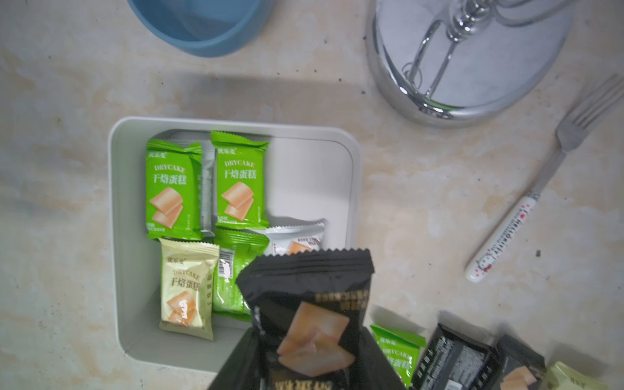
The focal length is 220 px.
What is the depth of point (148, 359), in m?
0.186
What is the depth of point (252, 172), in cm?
19.2
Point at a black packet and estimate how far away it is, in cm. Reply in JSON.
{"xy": [458, 364], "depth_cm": 20.3}
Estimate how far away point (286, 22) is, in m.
0.192
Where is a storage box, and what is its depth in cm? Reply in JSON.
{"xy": [313, 157], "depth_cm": 20.4}
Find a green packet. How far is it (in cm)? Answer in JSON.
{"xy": [239, 152], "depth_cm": 18.9}
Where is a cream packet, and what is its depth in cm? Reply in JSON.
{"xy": [189, 259], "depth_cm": 19.5}
